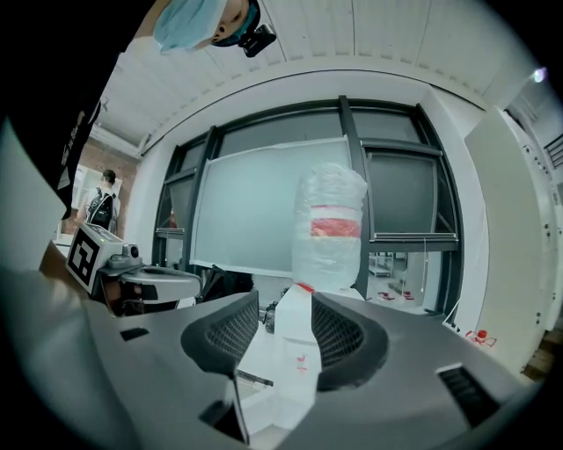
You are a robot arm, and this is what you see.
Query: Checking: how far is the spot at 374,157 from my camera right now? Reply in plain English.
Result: Depth: 101.6 centimeters.
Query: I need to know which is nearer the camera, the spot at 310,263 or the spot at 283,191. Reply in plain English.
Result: The spot at 310,263 sits closer.
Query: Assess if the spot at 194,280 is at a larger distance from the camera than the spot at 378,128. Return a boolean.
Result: false
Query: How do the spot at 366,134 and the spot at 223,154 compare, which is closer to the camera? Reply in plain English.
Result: The spot at 366,134 is closer.
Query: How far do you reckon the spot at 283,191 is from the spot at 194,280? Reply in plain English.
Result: Approximately 115.5 centimeters.
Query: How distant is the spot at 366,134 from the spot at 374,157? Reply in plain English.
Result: It comes to 42.3 centimeters.
